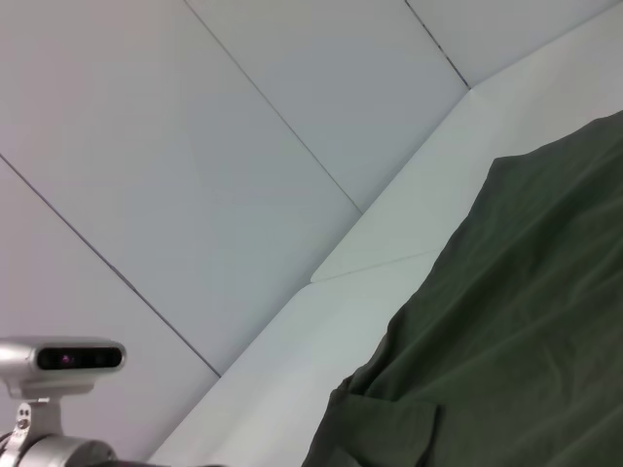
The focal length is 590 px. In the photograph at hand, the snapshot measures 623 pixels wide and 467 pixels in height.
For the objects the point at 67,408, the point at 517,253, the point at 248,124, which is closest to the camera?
the point at 517,253

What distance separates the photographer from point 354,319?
688 millimetres

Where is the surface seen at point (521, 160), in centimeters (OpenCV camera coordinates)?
(23.5, -8.8, 68.5)

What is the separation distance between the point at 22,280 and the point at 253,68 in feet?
1.617

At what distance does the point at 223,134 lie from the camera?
3.156 feet

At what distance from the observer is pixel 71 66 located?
85.8 cm

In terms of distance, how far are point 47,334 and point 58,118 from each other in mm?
302

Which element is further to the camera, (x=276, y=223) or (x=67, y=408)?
(x=276, y=223)

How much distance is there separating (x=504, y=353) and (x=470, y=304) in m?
0.076

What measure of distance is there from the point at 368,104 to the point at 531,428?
2.746 ft

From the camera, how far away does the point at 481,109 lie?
1038mm

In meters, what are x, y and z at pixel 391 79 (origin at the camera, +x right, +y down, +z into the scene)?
(0.143, -0.302, 1.135)

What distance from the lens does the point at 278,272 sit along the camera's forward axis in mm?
976

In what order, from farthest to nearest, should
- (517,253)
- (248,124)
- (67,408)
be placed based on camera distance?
(248,124) > (67,408) > (517,253)

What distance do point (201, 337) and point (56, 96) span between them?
1.330ft

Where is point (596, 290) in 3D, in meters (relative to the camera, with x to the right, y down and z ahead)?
(0.191, 0.037, 0.409)

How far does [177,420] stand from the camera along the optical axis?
2.838 ft

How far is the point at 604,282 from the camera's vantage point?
410 mm

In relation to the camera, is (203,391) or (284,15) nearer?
(203,391)

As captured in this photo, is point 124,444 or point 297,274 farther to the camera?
point 297,274

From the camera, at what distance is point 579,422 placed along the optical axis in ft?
1.070

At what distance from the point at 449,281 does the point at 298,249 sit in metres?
0.453

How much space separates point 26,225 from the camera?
0.805 meters
